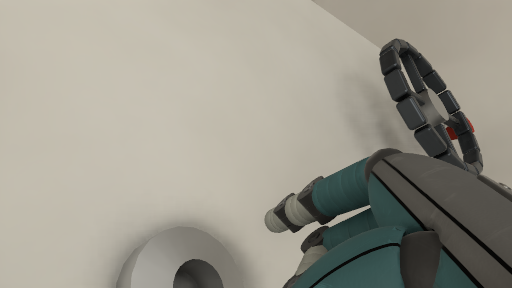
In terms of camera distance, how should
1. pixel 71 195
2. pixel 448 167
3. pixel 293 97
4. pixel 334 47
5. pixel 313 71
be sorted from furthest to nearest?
pixel 334 47 → pixel 313 71 → pixel 293 97 → pixel 71 195 → pixel 448 167

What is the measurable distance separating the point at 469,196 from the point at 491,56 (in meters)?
0.686

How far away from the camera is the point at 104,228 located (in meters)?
0.164

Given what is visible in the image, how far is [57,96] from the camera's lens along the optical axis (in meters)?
0.177

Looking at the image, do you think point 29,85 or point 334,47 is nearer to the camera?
point 29,85

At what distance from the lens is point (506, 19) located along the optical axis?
0.650m

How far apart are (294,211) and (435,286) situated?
9.4cm

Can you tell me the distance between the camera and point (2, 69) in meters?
0.166

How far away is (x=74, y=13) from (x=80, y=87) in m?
0.046

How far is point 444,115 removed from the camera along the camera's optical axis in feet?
1.274

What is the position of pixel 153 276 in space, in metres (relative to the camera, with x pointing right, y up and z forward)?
(-0.039, -0.050, 0.153)

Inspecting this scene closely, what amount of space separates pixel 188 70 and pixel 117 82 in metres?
0.054

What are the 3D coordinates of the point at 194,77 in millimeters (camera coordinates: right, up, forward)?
(-38, 41, 249)

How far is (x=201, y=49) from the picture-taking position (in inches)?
10.56

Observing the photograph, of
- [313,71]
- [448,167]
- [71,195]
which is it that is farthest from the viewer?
[313,71]

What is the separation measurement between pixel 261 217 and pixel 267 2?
8.85 inches

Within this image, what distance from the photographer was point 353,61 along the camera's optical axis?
0.462m

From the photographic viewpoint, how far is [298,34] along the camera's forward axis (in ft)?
1.280

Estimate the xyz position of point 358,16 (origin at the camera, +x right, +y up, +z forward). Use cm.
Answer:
(21.9, 27.2, 86.8)

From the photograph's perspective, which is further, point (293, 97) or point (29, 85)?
point (293, 97)

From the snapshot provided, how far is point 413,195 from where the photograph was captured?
0.087 meters

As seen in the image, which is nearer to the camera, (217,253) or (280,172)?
(217,253)

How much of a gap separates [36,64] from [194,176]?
0.089 meters
